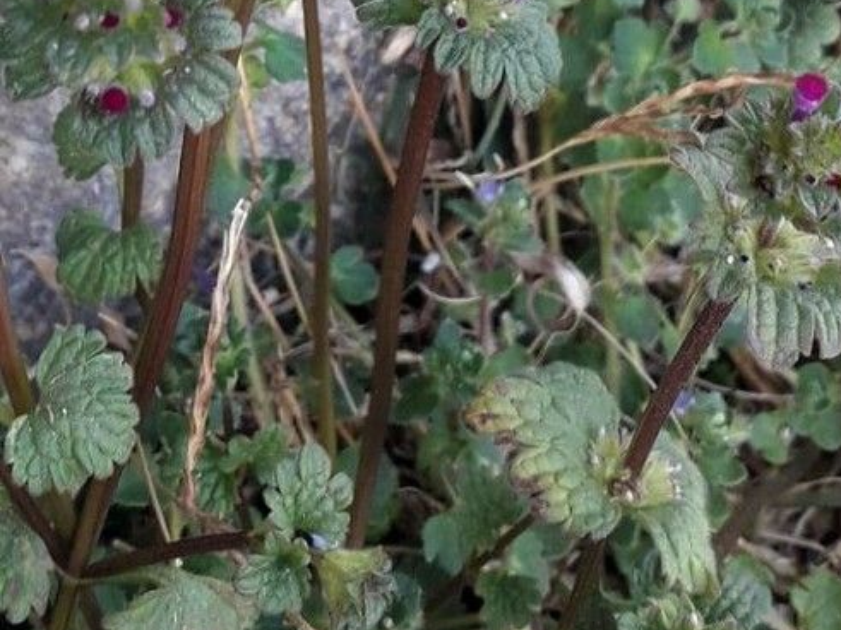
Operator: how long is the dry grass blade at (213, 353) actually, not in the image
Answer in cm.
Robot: Around 4.5 cm long.
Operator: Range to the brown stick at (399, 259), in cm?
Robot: The brown stick at (399, 259) sits about 33.5 cm away.
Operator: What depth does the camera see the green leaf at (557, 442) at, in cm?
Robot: 31.2 cm from the camera.
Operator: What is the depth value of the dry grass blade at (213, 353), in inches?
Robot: It's 13.0 in away.
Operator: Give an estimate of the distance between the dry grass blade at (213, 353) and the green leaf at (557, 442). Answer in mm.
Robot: Around 54 mm.
